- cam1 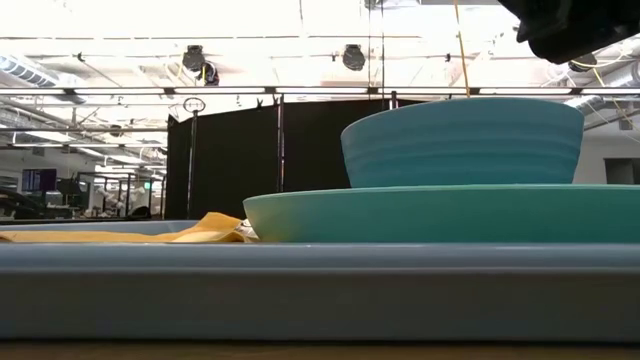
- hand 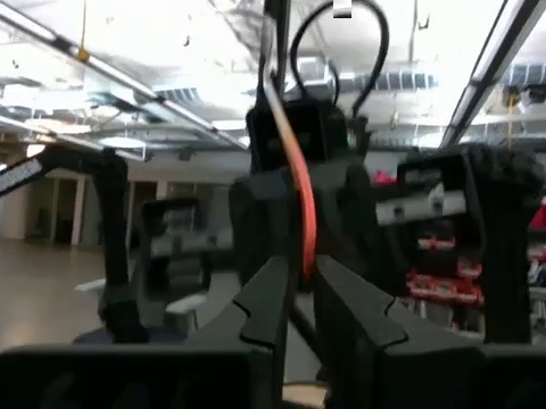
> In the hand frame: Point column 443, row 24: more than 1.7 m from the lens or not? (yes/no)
yes
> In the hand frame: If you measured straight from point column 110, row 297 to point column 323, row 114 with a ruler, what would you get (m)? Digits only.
0.53
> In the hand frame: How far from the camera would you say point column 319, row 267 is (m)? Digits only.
0.10
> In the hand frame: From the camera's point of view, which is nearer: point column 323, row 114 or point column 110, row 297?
point column 323, row 114
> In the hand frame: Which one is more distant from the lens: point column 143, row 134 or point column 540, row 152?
point column 143, row 134
